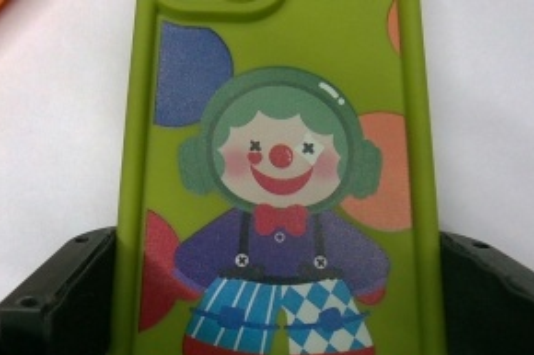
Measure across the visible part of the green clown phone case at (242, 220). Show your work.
Actual size ≈ 5.9 cm
Opposite edges: (118, 220), (435, 220)
Apparent size = 435 - 118 = 317 px
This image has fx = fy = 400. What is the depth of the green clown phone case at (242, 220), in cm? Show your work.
Distance = focal length · actual size / apparent size = 400 · 5.9 / 317 = 7.4 cm
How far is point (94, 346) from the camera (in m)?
0.07
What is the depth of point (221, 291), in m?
0.07
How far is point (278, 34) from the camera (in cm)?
8.5
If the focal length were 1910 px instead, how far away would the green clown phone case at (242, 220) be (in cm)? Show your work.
Distance = focal length · actual size / apparent size = 1910 · 5.9 / 317 = 35.5 cm
